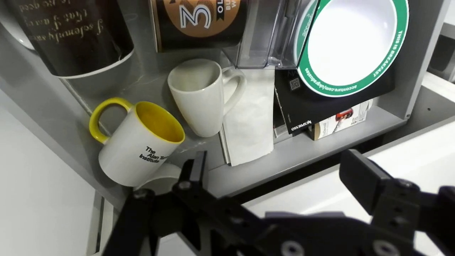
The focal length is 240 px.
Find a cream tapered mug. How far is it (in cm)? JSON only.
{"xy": [200, 106], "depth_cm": 31.3}
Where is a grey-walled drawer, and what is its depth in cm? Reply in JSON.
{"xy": [420, 67], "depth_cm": 38.6}
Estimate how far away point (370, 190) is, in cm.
12.5
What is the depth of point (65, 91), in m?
0.314
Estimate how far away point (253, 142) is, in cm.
45.0
